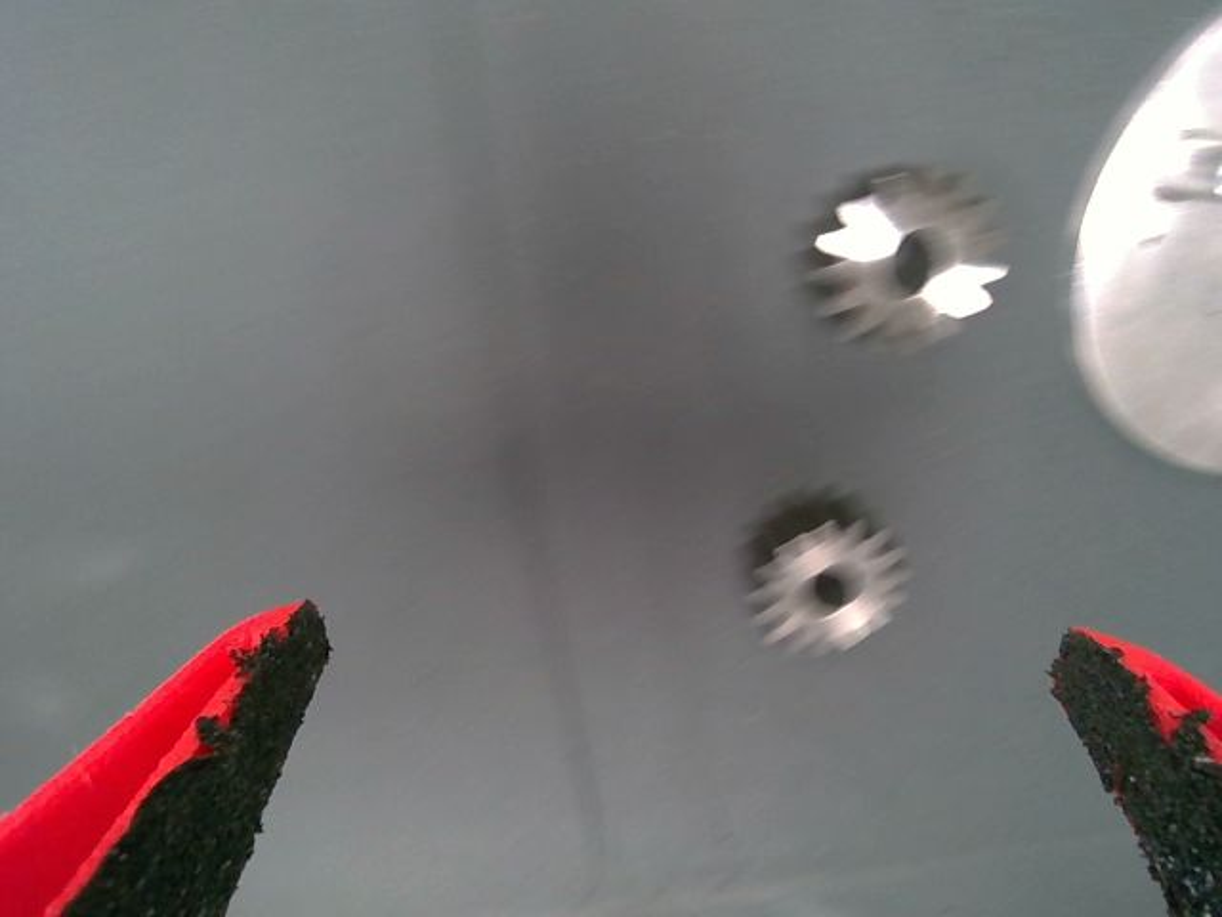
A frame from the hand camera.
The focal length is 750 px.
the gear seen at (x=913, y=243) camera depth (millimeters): 190
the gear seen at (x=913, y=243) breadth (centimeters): 4.8
